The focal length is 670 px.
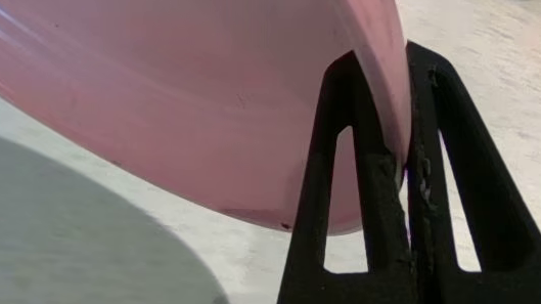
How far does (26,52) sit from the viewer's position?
0.677 ft

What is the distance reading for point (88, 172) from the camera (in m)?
0.310

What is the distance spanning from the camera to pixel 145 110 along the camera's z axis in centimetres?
20.6

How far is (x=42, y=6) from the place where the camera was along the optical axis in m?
0.198
